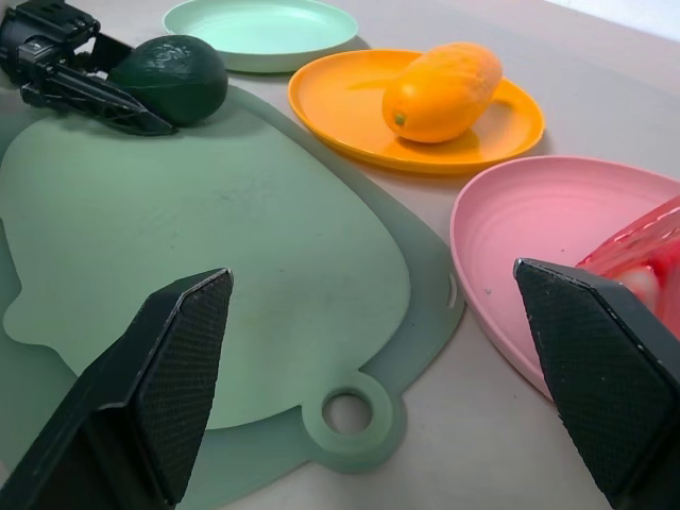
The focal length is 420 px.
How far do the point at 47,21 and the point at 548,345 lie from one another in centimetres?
33.0

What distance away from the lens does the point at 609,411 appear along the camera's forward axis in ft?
0.222

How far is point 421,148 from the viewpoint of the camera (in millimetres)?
282

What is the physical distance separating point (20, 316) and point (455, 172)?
0.775 feet

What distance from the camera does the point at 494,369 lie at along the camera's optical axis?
0.175 m

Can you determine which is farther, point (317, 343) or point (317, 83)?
point (317, 83)

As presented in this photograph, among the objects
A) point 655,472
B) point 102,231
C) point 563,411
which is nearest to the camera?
point 655,472

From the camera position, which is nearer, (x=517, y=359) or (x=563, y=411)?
(x=563, y=411)

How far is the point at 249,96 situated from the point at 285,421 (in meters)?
0.263

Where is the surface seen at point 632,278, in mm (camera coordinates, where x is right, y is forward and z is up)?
(89, 124, -7)

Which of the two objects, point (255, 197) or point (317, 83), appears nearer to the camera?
point (255, 197)

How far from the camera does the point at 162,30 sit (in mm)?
430

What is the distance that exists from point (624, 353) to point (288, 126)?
0.884ft

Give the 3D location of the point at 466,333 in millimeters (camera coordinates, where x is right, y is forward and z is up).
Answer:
(59, 187, -35)

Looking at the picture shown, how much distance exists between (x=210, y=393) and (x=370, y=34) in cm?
47.2

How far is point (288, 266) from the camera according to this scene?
0.211m

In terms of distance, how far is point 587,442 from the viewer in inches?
2.88

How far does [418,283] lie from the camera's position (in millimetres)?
204

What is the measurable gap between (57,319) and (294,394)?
0.108m

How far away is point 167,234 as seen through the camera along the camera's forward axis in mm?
223

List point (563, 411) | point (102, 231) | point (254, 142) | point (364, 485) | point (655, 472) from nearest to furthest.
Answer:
point (655, 472), point (563, 411), point (364, 485), point (102, 231), point (254, 142)

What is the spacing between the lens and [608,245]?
6.79 inches

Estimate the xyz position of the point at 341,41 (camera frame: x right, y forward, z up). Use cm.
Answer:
(0.7, 41.0, 20.9)
